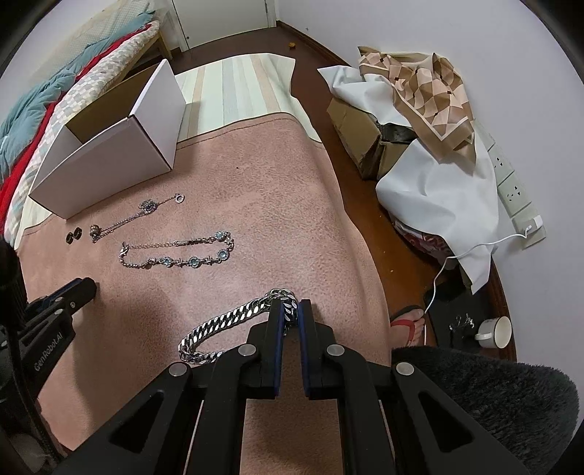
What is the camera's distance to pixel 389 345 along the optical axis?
12.8cm

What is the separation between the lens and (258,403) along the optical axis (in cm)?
11.1

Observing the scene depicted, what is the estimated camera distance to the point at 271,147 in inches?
6.81

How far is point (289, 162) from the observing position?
0.17 meters

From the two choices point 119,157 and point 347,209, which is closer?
point 119,157

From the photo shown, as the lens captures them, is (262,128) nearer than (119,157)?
No

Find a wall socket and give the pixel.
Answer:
[511, 190]

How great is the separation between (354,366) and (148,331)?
0.14 meters

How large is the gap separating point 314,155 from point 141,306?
0.18 meters

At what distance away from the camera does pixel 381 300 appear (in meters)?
0.14

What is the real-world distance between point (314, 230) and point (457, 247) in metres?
0.43

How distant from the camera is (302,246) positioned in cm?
14.3

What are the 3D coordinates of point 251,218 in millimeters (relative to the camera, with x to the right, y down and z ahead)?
(-27, -20, 152)

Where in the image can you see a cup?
(496, 331)

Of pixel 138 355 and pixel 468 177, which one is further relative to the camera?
pixel 468 177

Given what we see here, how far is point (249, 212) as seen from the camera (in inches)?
6.04

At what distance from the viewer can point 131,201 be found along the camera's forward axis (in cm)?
16.7

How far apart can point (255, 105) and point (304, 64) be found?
1230 millimetres

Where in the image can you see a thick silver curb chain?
(226, 322)

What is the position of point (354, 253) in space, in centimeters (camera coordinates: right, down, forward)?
(4.3, 0.4, 14.7)
